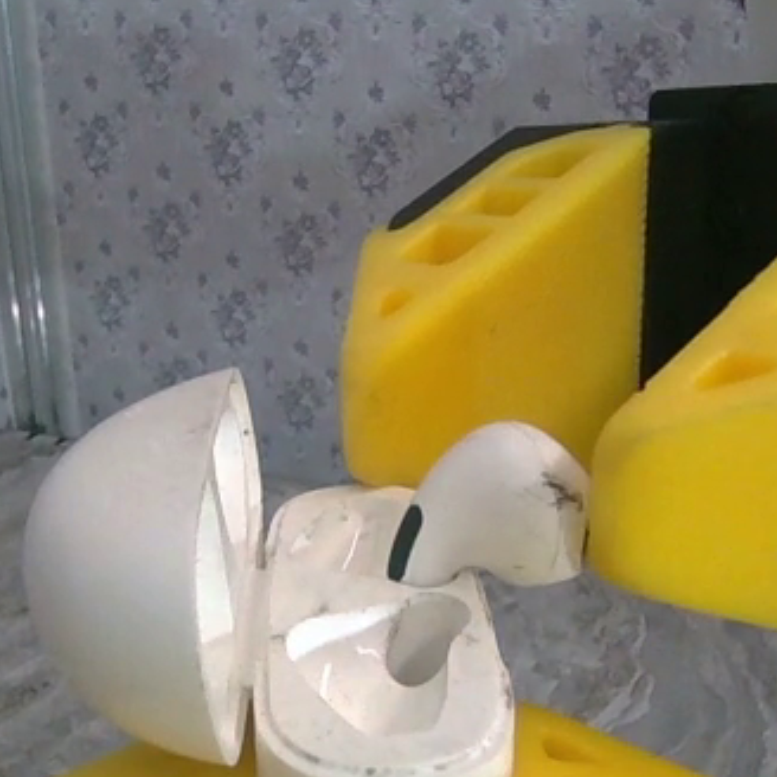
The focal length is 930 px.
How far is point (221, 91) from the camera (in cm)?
68.1
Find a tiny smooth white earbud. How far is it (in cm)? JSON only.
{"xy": [503, 503], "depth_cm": 7.1}
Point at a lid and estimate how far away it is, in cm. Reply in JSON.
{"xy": [145, 527], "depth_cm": 6.5}
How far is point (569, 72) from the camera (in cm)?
59.2
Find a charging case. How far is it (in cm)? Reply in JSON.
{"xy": [188, 621], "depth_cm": 6.2}
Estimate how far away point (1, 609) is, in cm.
53.5
